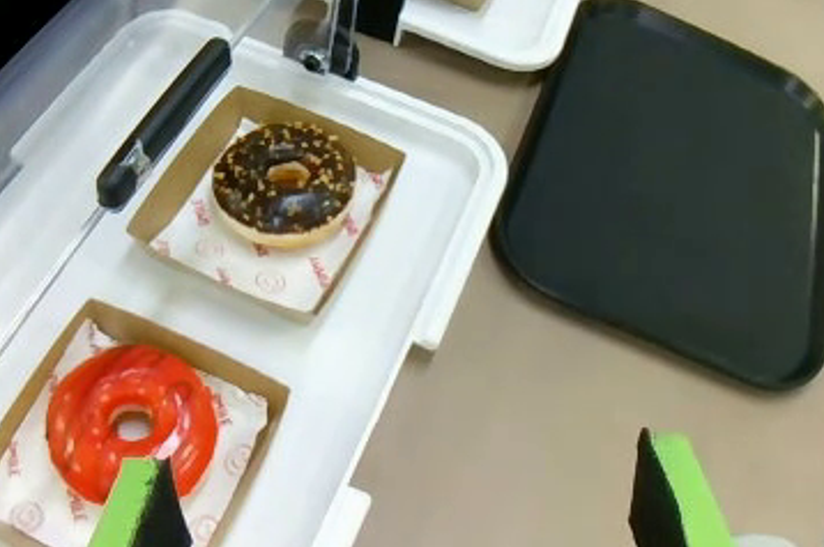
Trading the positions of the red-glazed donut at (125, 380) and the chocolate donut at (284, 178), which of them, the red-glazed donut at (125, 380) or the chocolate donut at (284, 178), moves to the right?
The red-glazed donut
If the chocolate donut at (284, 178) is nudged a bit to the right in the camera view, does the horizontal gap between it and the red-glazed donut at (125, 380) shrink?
No
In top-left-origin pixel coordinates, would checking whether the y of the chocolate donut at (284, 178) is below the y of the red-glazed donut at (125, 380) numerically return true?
Yes
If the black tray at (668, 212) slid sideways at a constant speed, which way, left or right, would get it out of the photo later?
Left
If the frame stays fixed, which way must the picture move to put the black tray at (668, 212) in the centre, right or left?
Left
